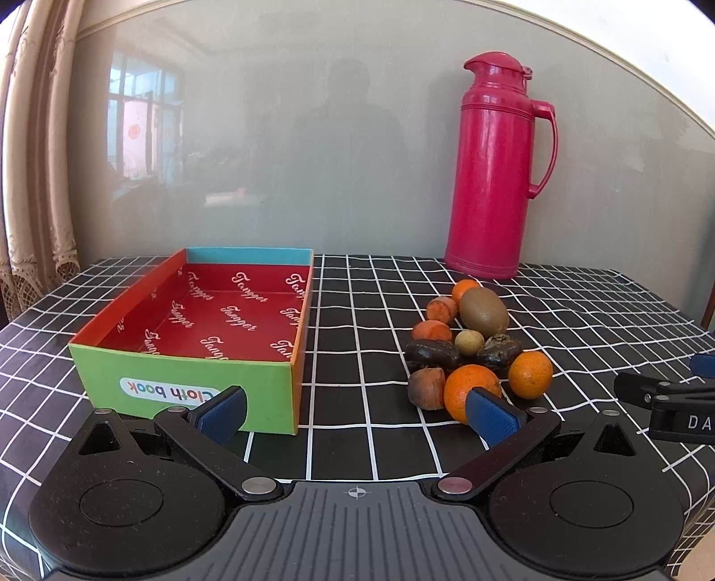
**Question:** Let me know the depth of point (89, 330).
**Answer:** around 186 mm

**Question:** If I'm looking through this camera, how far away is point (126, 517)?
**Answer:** around 41 mm

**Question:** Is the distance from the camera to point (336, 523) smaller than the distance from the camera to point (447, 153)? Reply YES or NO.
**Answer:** YES

